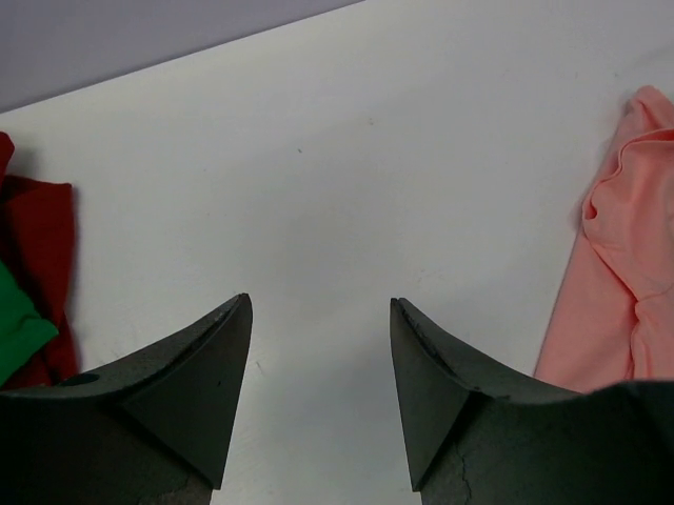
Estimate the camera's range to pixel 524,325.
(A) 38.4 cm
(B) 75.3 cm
A

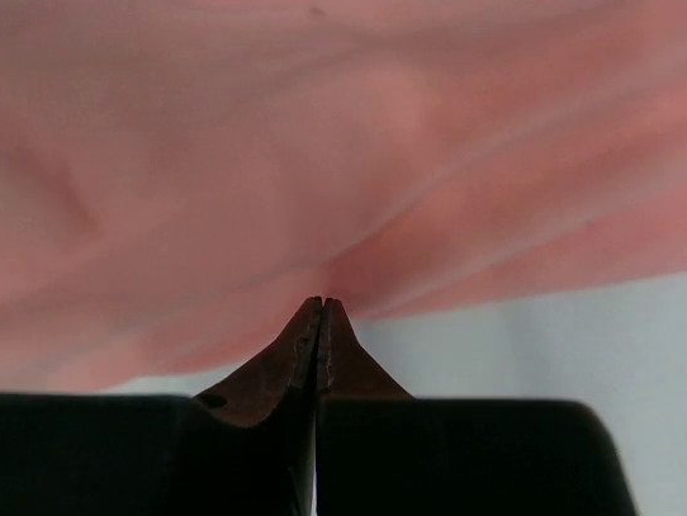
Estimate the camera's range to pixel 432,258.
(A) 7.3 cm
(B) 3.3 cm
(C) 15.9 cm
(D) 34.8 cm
C

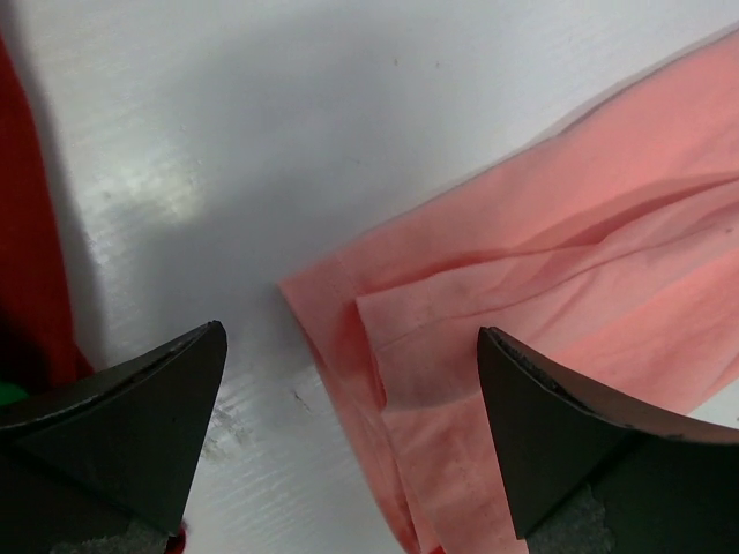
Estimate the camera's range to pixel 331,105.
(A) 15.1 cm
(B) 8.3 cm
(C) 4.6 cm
A

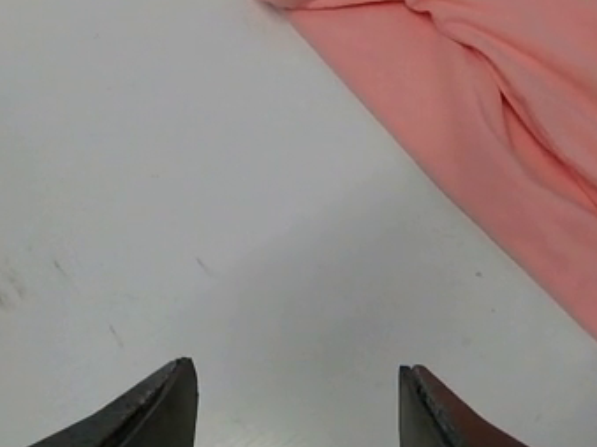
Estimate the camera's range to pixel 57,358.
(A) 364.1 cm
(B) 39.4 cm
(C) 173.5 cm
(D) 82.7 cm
B

